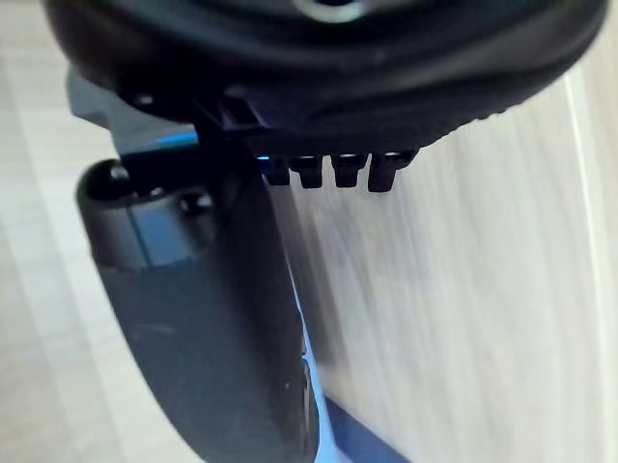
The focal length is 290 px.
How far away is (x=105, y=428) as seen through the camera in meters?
0.308

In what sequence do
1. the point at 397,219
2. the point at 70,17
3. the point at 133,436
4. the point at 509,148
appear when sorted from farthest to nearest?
1. the point at 133,436
2. the point at 397,219
3. the point at 509,148
4. the point at 70,17

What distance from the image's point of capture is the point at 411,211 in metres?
0.185

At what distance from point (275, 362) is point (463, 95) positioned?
63mm

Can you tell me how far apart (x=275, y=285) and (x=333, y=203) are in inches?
7.58

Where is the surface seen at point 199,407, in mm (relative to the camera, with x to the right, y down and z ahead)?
(-25, 37, 63)

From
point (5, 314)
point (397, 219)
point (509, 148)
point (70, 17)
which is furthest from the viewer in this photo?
point (5, 314)

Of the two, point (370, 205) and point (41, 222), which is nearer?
point (370, 205)

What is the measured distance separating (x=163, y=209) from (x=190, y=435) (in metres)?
0.058

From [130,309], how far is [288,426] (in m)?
0.039

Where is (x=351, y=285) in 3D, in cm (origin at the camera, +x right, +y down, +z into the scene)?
(3.2, 4.5, 25.8)

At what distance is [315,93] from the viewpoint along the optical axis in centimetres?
4.8

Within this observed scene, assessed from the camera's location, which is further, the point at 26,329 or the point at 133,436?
the point at 133,436

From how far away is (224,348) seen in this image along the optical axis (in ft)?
0.190

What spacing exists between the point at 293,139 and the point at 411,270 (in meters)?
0.155

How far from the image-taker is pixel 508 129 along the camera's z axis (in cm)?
12.9

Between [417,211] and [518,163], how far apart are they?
61mm

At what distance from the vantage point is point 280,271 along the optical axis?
0.070 m

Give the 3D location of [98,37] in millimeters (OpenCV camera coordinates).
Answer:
(-30, -27, 39)

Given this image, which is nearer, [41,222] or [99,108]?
[99,108]

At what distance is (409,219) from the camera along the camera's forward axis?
7.38 inches

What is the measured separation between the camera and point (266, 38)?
4.0 cm

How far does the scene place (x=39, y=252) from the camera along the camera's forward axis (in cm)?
28.0
